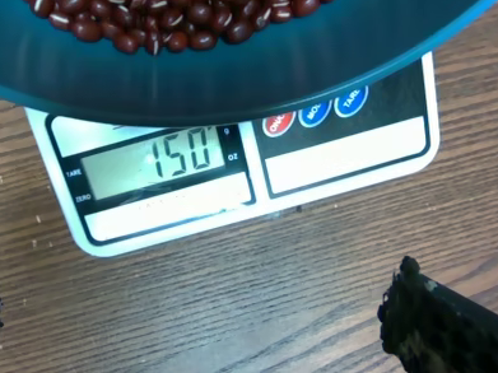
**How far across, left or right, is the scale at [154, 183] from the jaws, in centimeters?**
left: 1.7cm

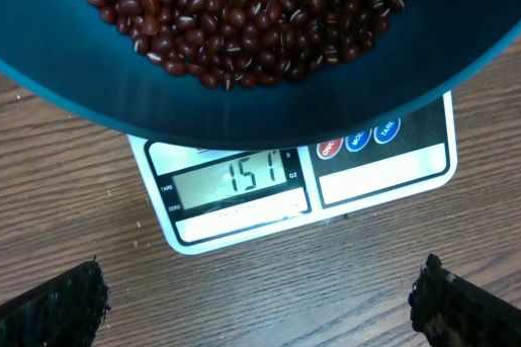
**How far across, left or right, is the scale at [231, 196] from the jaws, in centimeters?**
left: 1.7cm

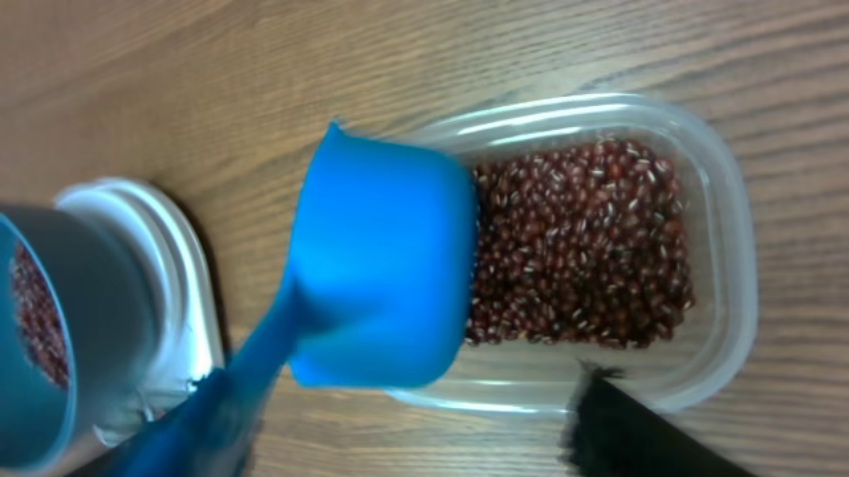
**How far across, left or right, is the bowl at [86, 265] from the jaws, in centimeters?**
left: 19.1cm

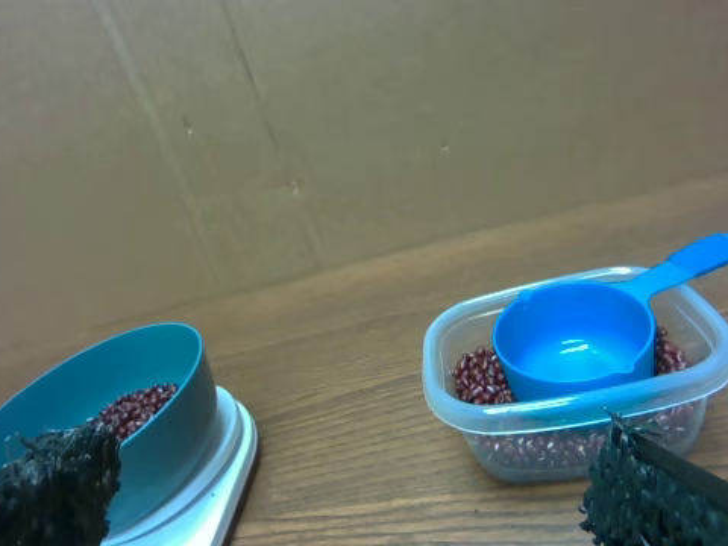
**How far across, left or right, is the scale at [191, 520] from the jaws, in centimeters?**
left: 10.9cm

